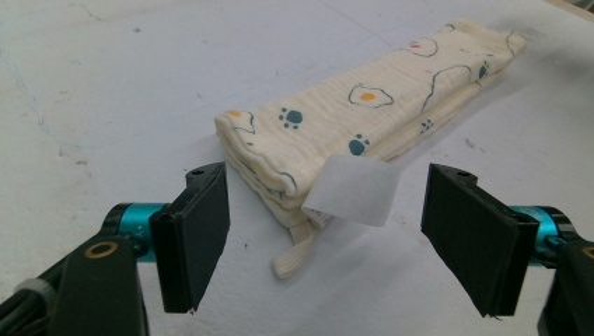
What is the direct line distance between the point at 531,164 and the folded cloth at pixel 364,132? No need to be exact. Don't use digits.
fourteen centimetres
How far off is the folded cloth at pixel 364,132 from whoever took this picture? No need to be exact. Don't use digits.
eighteen centimetres
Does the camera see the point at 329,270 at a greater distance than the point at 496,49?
no
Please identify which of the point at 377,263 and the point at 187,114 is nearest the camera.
the point at 377,263
